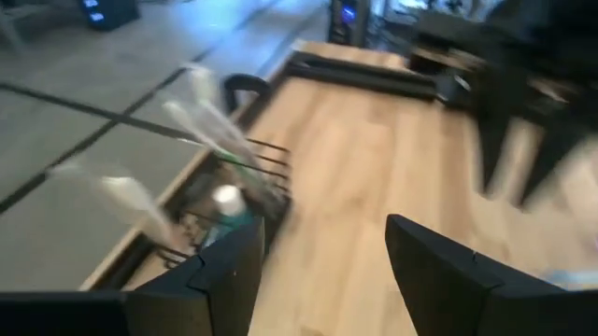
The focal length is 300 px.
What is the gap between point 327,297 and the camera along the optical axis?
1.058 feet

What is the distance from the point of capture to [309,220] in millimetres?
391

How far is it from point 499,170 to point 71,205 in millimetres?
1738

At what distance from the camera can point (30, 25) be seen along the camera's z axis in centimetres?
280.5

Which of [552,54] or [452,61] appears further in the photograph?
[452,61]

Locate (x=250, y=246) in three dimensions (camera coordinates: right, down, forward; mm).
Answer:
(-14, 21, 84)

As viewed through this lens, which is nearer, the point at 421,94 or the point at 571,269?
the point at 571,269

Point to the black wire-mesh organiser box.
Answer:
[229,202]

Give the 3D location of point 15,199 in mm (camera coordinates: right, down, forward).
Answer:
(-1374, 136, 1441)

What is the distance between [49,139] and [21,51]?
134.6 cm

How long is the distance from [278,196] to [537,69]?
0.273 metres

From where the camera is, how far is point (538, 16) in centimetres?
17.7

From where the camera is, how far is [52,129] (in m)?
1.807

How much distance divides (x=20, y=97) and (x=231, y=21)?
1838mm

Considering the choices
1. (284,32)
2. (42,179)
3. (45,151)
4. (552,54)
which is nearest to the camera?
(552,54)

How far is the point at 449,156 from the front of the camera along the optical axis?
48.0 centimetres

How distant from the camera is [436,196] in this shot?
422 mm

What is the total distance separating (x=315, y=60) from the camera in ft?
2.190
